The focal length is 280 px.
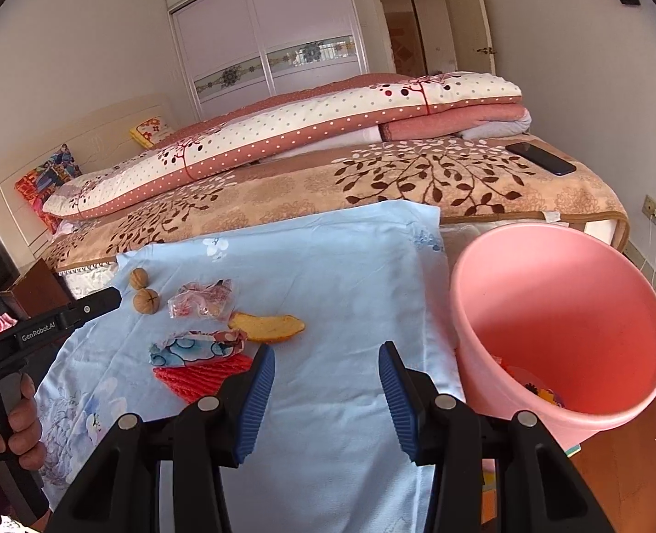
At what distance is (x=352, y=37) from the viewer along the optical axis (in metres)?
1.847

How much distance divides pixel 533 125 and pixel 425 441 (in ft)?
7.464

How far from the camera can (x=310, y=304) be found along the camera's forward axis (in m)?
0.272

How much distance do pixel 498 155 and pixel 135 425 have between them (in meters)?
0.605

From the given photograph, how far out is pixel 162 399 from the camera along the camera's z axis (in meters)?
0.205

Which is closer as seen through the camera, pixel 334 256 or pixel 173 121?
pixel 334 256

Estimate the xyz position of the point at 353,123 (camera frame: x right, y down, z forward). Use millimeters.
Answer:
(55, -311, 558)

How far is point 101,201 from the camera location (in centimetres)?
75.1

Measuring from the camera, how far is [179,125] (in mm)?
2092

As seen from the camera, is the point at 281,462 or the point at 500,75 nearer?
the point at 281,462

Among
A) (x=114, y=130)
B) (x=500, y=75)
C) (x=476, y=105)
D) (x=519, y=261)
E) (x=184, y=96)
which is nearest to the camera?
(x=519, y=261)

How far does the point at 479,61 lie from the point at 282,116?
2.495m

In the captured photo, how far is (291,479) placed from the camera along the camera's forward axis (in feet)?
0.464

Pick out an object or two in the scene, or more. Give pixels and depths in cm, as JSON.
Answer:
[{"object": "bed", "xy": [377, 188], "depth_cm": 42.7}, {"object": "dark phone", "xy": [541, 159], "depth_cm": 39.7}, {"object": "pink bucket", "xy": [538, 289], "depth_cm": 25.8}, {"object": "blue-patterned wrapper", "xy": [198, 349], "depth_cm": 20.6}]

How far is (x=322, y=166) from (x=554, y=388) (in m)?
0.541

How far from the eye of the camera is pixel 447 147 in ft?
1.681

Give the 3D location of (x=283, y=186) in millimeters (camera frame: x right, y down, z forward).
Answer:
(-83, -148, 508)

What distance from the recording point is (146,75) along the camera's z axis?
160.8 cm
